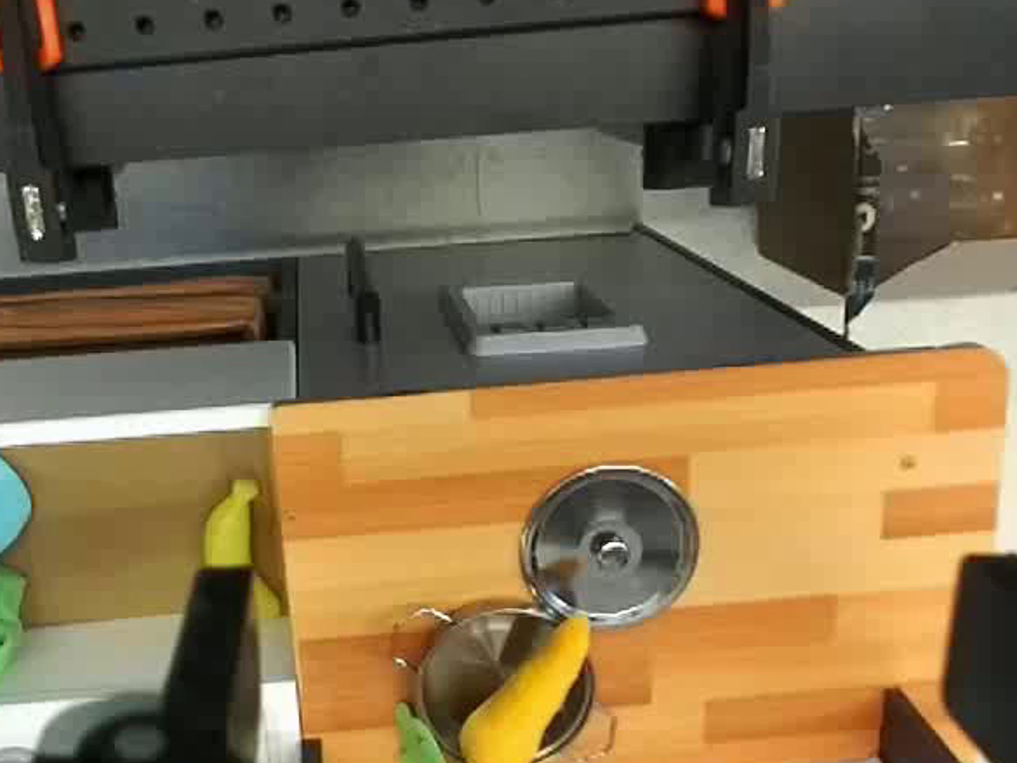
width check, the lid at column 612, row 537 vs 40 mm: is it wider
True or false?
true
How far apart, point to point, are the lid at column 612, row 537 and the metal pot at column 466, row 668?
around 107 mm
